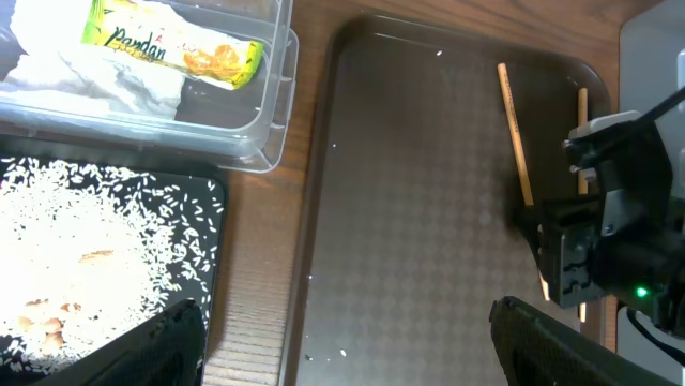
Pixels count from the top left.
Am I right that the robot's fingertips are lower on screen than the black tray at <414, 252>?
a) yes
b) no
a

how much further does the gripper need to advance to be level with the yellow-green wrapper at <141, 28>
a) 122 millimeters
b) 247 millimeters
b

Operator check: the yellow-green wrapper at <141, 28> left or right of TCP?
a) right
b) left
b

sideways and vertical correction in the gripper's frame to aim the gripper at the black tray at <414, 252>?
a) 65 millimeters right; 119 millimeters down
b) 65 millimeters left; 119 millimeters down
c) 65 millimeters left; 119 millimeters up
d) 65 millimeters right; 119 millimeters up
a

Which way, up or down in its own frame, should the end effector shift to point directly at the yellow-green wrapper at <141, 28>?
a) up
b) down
a

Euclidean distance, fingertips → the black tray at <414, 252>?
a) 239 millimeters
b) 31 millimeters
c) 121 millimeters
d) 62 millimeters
a

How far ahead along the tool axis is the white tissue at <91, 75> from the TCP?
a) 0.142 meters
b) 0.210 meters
b

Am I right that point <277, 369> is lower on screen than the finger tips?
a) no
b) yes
b

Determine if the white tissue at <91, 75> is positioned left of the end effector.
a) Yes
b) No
a

